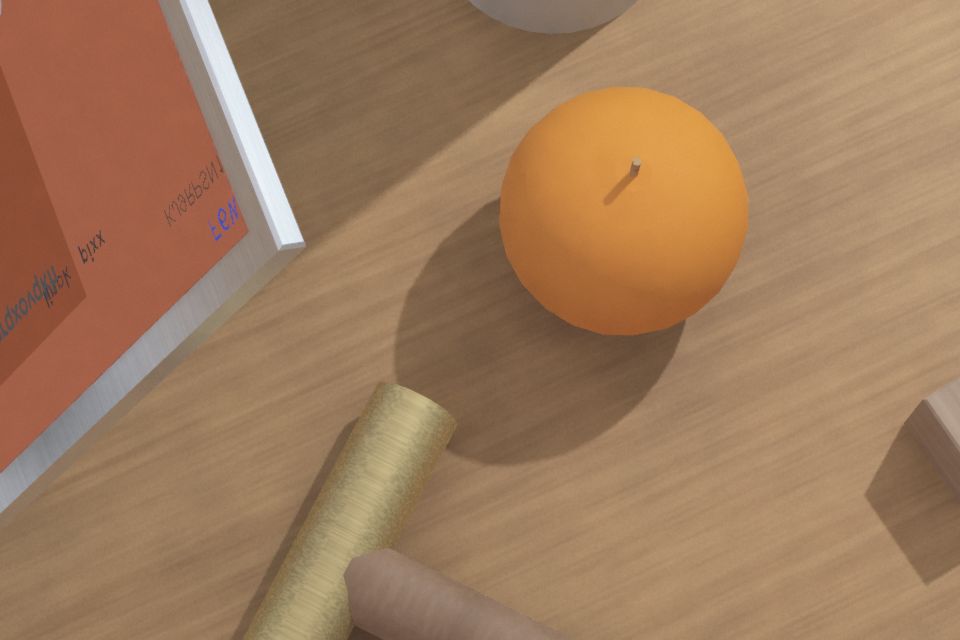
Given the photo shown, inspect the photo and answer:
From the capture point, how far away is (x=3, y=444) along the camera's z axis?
2.316ft

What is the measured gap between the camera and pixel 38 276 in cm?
67.8

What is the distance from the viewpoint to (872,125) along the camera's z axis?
0.809 metres

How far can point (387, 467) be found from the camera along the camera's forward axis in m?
0.746

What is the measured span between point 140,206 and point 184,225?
0.019 meters

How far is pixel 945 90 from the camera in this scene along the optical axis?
813 mm

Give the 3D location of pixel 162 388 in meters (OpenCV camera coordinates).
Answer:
(-0.096, 0.021, 0.778)

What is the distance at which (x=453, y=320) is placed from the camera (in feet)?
2.581

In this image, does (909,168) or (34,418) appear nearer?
(34,418)

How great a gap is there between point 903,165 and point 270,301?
0.203 metres

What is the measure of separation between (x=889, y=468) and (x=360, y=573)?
166 millimetres

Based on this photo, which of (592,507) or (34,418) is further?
(592,507)

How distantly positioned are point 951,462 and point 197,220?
26.2 centimetres

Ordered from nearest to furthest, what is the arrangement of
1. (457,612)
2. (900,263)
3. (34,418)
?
(34,418) < (457,612) < (900,263)

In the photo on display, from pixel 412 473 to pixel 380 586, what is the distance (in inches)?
1.38

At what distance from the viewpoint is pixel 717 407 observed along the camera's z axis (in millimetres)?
782

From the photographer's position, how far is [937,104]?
811 mm

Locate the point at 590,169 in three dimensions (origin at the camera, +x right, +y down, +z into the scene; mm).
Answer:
(31, -43, 731)

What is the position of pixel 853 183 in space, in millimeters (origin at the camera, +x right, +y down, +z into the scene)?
(117, -43, 803)

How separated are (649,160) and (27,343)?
183 mm

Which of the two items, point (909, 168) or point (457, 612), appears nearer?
point (457, 612)

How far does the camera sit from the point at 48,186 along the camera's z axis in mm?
667

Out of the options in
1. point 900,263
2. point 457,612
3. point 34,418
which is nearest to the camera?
point 34,418
